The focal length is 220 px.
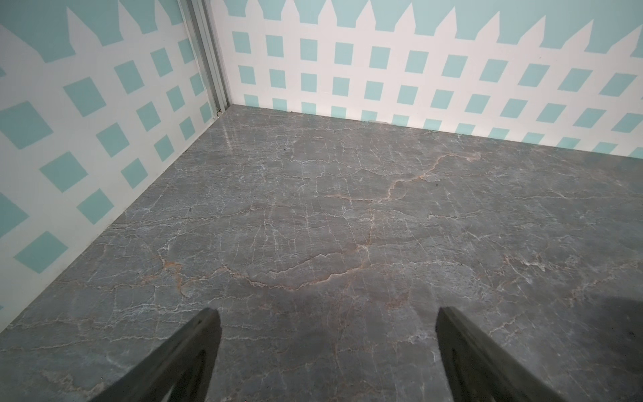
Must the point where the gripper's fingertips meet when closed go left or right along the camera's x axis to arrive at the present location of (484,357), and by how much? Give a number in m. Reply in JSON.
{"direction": "right", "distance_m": 0.045}

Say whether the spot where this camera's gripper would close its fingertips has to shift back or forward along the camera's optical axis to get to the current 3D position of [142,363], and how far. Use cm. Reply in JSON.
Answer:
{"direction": "back", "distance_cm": 2.0}

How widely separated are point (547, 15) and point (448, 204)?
0.28 m

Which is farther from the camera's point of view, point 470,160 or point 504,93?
point 504,93

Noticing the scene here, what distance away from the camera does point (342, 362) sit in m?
0.16

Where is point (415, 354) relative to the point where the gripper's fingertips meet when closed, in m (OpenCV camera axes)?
(0.067, 0.058, 0.068)

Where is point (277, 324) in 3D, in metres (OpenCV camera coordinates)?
(-0.035, 0.093, 0.173)

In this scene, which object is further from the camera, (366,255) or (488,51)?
(488,51)

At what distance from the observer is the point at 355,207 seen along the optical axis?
0.26 m

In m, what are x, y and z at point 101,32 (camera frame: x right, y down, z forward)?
(-0.244, -0.168, 0.247)

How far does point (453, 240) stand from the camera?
0.23m

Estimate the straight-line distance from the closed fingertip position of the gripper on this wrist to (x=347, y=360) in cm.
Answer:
8.9

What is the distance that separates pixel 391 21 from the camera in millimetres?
336

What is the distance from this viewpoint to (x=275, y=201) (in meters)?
0.26

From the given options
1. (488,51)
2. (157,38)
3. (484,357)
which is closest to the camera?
(484,357)

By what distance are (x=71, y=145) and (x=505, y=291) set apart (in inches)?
17.63

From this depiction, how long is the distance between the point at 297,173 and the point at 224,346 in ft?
0.62

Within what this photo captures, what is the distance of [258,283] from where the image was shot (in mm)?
193

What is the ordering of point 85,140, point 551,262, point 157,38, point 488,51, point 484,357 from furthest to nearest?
point 488,51 > point 157,38 > point 85,140 > point 551,262 > point 484,357

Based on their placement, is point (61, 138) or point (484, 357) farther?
point (61, 138)

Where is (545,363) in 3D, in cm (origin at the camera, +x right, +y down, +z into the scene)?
(16.2, 11.4, 16.3)

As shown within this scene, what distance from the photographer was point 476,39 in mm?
330

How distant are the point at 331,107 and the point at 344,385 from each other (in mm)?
398

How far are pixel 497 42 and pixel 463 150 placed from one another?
0.15 meters

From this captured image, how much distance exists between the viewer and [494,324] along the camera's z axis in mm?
181

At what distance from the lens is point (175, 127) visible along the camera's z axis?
0.36 metres

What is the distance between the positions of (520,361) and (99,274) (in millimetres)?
341
